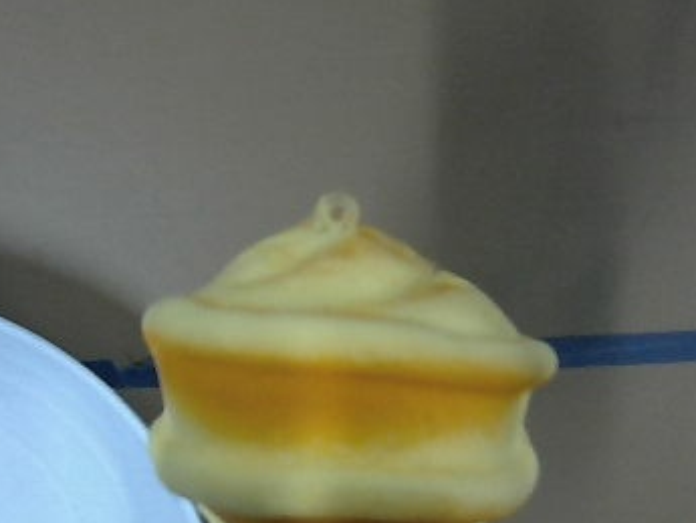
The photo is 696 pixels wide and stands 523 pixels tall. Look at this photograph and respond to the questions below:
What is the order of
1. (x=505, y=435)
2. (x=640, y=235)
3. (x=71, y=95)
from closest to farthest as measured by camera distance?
(x=505, y=435) < (x=71, y=95) < (x=640, y=235)

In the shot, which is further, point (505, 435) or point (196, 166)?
point (196, 166)

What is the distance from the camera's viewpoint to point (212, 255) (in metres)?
0.280

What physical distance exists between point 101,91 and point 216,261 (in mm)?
60

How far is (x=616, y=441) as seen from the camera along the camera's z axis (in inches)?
11.91

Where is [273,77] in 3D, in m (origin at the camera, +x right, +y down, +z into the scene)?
(-0.022, -0.053, 0.270)

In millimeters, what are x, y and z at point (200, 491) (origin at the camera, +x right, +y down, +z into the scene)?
(-18, 29, 116)

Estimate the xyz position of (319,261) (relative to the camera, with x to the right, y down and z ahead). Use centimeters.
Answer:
(-0.4, 0.0, 12.4)

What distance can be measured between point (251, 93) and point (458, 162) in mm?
64

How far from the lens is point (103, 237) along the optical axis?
0.908 ft

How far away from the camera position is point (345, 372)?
0.112 metres

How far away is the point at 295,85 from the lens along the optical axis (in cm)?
27.1

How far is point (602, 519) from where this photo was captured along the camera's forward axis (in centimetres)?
30.8

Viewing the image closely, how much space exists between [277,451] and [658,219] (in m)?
0.204

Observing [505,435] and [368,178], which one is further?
[368,178]

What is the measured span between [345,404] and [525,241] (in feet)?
0.601

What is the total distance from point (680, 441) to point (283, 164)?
15.2 cm

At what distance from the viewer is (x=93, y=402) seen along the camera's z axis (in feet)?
0.892

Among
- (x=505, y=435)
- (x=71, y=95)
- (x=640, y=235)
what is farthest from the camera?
(x=640, y=235)

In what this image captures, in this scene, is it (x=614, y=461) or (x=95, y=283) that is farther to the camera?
(x=614, y=461)

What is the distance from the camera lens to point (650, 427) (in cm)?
30.2

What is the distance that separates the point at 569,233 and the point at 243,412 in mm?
192

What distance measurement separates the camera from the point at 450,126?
0.277m
